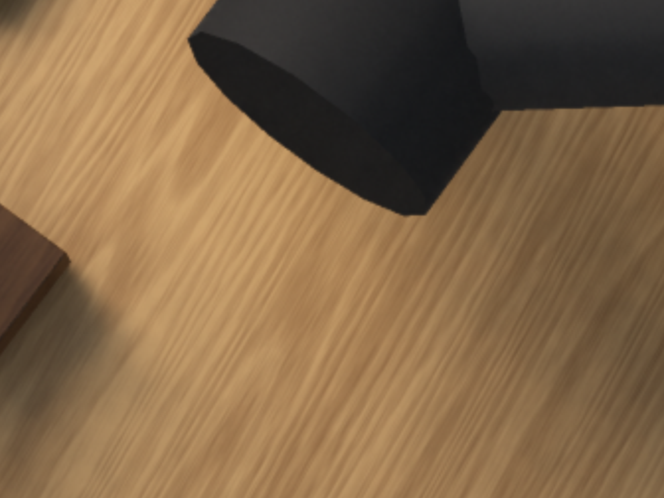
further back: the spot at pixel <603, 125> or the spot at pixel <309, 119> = the spot at pixel <603, 125>
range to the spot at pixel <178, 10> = 63cm
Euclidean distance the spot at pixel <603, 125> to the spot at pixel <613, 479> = 14cm
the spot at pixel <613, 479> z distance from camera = 63cm
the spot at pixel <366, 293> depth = 63cm
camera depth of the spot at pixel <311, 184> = 63cm
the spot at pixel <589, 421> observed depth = 63cm
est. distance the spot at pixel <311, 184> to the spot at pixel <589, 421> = 15cm
